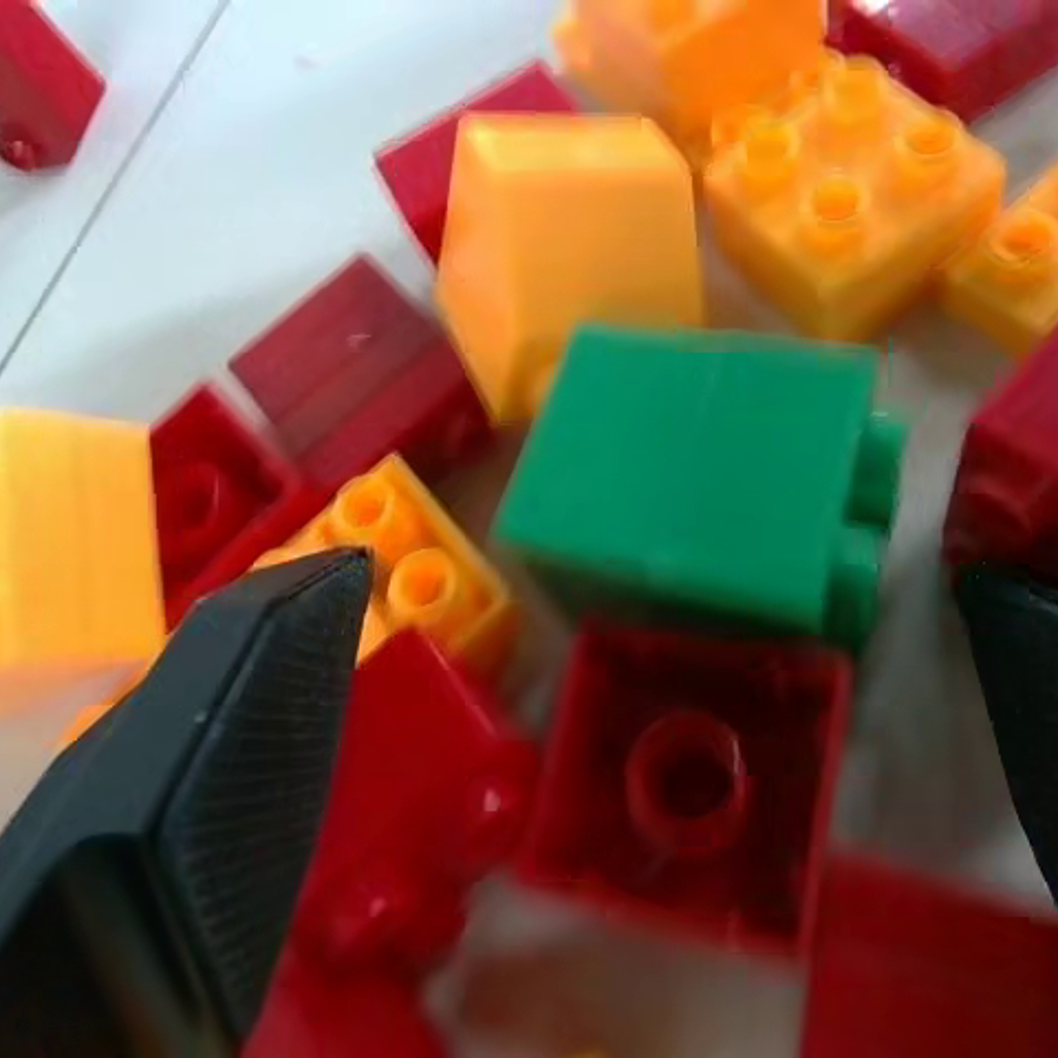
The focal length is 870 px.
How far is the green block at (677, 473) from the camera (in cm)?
9.7
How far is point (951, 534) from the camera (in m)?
0.10
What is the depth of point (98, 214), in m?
0.22
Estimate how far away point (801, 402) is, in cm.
9.3
